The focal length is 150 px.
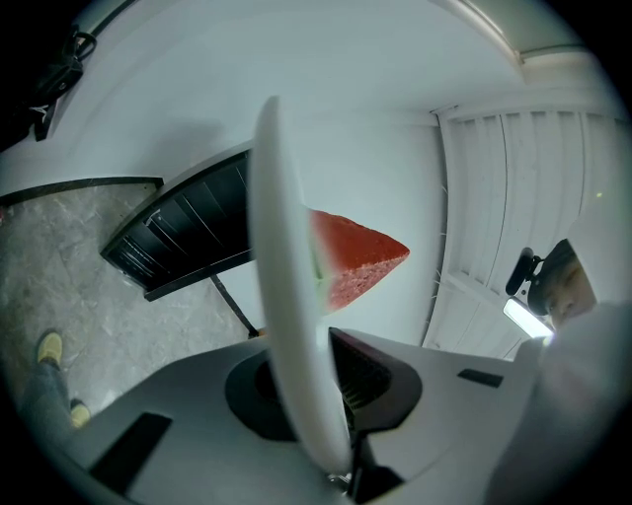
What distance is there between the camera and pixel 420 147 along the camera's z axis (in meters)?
1.148

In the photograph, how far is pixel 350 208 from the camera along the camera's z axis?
1.267 metres

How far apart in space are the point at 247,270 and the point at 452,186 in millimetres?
2441

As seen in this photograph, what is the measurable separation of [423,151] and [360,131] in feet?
2.397

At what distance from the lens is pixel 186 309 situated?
0.880m

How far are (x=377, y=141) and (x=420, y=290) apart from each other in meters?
1.971

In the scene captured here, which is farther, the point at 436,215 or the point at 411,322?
the point at 411,322

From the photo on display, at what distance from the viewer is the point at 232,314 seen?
1.459 metres

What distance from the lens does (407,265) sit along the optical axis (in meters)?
1.644

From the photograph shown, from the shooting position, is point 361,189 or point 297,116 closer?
point 297,116

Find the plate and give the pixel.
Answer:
(285, 317)

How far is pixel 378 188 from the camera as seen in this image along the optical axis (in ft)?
4.081

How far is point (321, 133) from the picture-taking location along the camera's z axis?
0.975m

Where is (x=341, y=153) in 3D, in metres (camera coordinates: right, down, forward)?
(0.175, -0.802, 1.069)

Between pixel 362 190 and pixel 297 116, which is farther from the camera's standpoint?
pixel 362 190

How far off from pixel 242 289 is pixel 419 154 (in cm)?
227.2

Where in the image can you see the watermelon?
[356, 259]

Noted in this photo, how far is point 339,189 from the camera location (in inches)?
46.79

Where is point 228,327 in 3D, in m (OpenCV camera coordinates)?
(-0.941, 0.786, 1.309)
